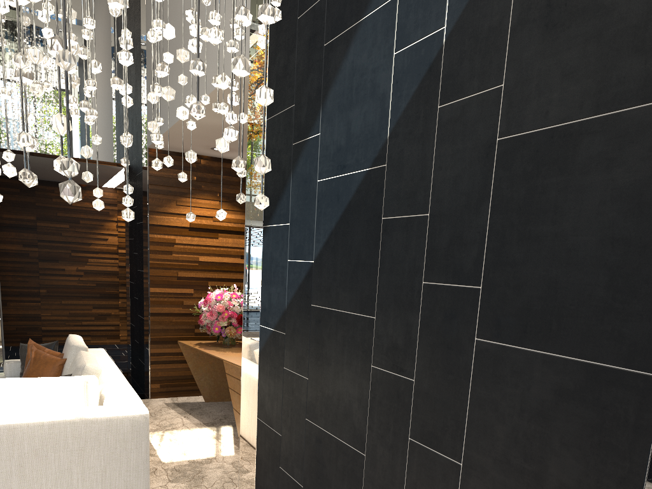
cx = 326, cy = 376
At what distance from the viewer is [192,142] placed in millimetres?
5539

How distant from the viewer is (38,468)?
3304mm

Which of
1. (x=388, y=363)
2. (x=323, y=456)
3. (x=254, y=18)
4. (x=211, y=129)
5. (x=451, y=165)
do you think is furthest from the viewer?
(x=211, y=129)

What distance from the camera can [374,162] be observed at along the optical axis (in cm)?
207

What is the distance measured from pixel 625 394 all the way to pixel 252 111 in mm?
2704

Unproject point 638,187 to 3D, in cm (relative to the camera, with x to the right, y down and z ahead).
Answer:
(67, -40, 118)

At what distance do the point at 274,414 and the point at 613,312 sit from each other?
2080 millimetres

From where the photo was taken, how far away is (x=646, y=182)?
1.16 metres

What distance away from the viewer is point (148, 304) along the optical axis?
6.26m

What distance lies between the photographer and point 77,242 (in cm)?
962

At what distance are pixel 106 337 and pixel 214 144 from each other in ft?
18.6

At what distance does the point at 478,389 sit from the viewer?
1634 mm

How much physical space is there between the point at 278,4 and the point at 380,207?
718mm

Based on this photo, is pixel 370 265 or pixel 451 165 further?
pixel 370 265

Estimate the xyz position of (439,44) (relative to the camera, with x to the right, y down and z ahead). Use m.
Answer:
(0.35, -1.04, 1.72)

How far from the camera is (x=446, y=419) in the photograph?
177cm

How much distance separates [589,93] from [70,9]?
4.60 feet

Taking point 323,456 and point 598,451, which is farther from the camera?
point 323,456

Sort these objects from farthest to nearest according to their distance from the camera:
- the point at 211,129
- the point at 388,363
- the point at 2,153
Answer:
the point at 2,153
the point at 211,129
the point at 388,363

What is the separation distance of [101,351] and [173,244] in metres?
1.51

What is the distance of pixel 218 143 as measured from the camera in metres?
1.80

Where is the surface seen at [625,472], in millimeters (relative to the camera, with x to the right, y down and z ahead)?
(673, 215, 1234)

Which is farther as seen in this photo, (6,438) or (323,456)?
(6,438)
